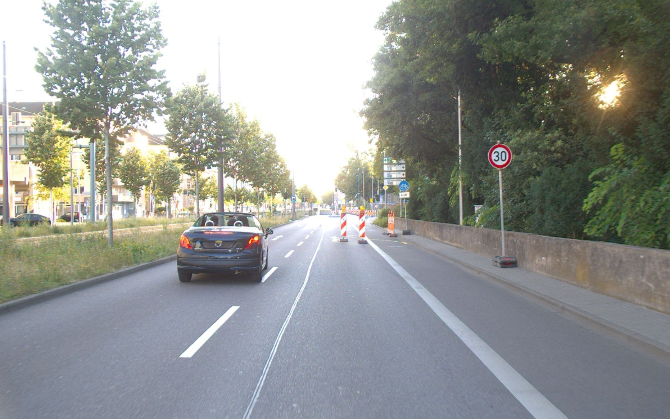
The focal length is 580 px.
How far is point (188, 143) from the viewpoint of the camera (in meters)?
25.9

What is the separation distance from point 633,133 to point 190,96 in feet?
62.5

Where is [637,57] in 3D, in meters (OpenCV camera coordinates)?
(5.32, -2.55, 10.13)

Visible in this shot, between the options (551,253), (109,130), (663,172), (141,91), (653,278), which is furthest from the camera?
(109,130)

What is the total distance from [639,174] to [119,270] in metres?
10.5

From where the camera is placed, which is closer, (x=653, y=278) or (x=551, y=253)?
(x=653, y=278)

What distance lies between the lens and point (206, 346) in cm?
645

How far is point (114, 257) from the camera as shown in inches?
547

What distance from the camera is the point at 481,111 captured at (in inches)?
762

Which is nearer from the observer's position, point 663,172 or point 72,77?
point 663,172

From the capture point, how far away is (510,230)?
17.3 meters

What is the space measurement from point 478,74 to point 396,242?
8971 millimetres

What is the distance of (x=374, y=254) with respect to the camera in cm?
1935

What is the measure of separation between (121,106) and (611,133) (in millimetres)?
11909

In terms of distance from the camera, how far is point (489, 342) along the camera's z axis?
22.0 ft

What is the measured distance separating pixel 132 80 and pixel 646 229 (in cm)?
1224

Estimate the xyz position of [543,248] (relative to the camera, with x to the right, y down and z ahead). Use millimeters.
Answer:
(4516, 800, 12558)

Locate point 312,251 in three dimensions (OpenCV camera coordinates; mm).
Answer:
(-780, 1402, 20640)

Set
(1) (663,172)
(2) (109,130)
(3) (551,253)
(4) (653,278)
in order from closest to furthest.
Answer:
(4) (653,278) < (1) (663,172) < (3) (551,253) < (2) (109,130)

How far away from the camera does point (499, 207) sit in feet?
57.4

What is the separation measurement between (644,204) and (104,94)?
41.3 feet

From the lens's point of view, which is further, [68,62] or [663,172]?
[68,62]

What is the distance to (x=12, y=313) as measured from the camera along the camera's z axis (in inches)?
320
